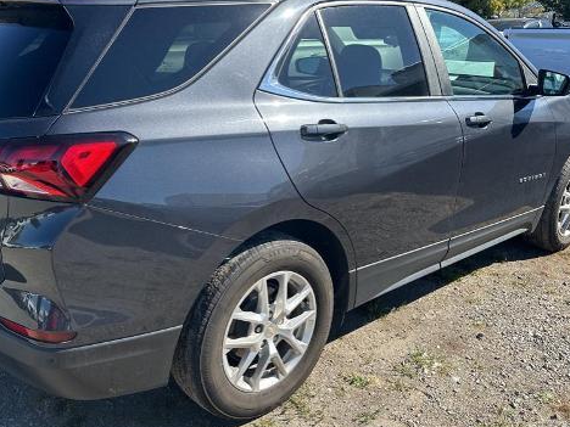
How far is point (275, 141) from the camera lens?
2600 mm

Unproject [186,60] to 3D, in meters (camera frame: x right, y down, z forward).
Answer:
(-0.39, -0.61, 2.49)

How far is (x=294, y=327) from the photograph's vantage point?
2.87m

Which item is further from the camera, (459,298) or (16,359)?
(459,298)

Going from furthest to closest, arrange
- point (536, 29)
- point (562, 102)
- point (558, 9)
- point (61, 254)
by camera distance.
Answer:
point (558, 9) > point (536, 29) > point (562, 102) > point (61, 254)

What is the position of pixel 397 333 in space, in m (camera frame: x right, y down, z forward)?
(0.63, 0.68, 3.67)

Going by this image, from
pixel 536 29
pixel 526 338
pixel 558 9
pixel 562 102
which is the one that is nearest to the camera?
pixel 526 338

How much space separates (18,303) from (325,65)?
1687 mm

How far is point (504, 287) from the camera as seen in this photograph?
14.1 feet

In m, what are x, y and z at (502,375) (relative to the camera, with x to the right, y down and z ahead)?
(1.09, 0.81, 3.31)

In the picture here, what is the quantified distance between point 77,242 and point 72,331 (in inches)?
12.9

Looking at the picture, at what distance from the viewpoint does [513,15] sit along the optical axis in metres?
34.7

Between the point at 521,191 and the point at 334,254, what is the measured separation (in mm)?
1697

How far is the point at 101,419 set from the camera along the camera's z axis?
9.51 ft

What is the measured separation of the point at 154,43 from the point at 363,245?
138 centimetres

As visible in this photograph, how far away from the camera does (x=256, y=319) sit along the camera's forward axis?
2.70 m

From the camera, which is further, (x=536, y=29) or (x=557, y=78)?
(x=536, y=29)

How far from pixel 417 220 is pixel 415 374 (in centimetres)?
78

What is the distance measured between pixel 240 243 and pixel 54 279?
0.73 m

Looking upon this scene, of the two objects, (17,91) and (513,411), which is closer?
(17,91)

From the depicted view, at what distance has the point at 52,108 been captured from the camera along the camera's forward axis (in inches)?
86.1

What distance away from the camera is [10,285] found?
2.23 meters

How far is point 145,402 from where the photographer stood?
119 inches
